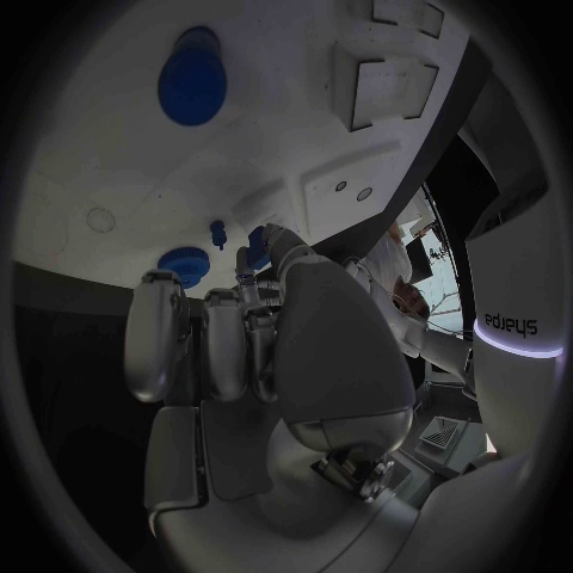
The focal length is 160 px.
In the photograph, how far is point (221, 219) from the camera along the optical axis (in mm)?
140

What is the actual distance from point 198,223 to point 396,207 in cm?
36.8

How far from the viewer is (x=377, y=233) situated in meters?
0.40

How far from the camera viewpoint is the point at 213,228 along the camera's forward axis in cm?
14.1

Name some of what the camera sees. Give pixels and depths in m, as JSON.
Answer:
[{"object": "blue disc", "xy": [185, 266], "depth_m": 0.154}, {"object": "blue peg", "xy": [219, 230], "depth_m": 0.141}]

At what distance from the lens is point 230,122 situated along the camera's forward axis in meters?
0.07

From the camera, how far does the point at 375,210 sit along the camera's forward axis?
0.24 metres

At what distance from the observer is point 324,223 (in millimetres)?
222

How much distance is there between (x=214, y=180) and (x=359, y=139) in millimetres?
125

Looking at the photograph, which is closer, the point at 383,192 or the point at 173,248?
the point at 173,248

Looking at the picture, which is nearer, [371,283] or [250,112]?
[250,112]

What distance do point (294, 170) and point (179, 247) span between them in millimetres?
128

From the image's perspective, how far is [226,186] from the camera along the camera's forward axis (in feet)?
0.37

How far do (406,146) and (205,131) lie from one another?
0.652 ft

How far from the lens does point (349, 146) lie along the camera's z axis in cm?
11.3

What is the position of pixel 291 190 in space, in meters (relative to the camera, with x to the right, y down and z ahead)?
(0.009, -0.073, 0.143)

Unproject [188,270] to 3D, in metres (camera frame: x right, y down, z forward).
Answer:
(-0.105, -0.014, 0.159)
